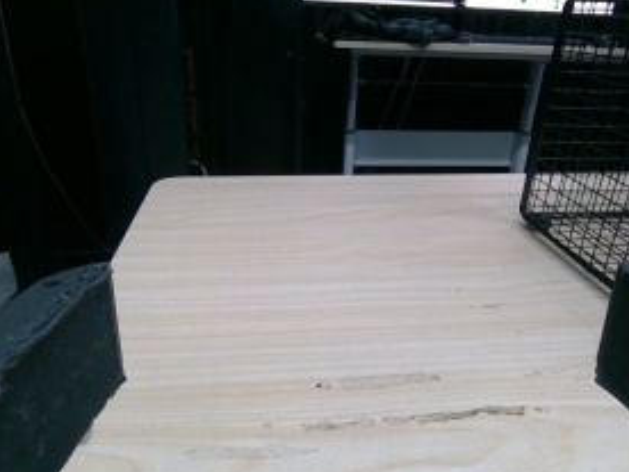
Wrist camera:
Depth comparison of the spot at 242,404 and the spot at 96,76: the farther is the spot at 96,76.
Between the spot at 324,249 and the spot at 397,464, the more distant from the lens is the spot at 324,249.
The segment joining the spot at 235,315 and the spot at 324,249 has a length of ten centimetres.
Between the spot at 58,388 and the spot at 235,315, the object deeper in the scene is the spot at 235,315.
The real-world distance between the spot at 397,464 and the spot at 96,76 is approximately one hundred twelve centimetres.
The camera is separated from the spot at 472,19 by one hundred ninety-one centimetres.
